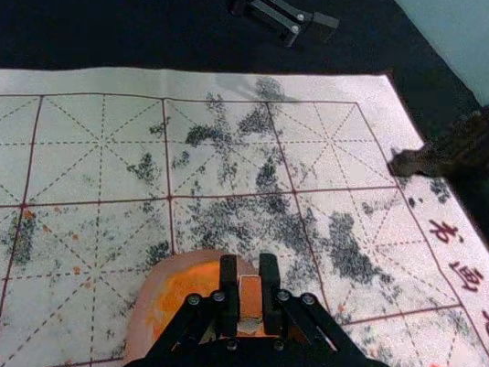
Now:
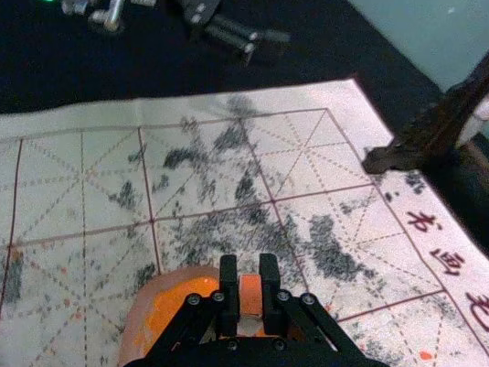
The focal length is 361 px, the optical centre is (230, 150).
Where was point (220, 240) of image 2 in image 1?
[238, 225]
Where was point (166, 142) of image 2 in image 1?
[190, 117]
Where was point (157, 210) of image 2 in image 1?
[176, 187]
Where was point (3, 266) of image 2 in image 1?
[14, 225]
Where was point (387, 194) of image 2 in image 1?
[410, 199]
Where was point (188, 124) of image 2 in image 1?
[214, 102]
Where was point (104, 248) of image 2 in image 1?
[119, 219]
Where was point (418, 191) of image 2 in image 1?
[442, 200]
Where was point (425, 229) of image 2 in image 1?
[446, 240]
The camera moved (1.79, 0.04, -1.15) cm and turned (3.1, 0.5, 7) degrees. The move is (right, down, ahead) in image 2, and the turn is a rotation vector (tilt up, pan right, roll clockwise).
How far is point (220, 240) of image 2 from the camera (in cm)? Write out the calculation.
Same point in image 1: (238, 225)
Lens distortion: small
Corrected for the turn = (238, 225) rotated by (-3.1, -0.5, -7) degrees = (245, 244)
Shift in x = 245 - 220 = 25 px
Pixels from centre = 245 - 230 = 15 px
Depth = (focal length * move right - pixels from centre * move ahead) / shift = (361 * 1.79 - 15 * (-1.15)) / 25 = (646.19 - (-17.25)) / 25 = 663.44 / 25 = 26.5 cm
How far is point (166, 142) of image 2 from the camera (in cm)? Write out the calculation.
Same point in image 1: (190, 117)
Lens distortion: small
Corrected for the turn = (190, 117) rotated by (-3.1, -0.5, -7) degrees = (184, 142)
Shift in x = 184 - 166 = 18 px
Pixels from centre = 184 - 230 = -46 px
Depth = (focal length * move right - pixels from centre * move ahead) / shift = (361 * 1.79 - (-46) * (-1.15)) / 18 = (646.19 - 52.9) / 18 = 593.29 / 18 = 33.0 cm
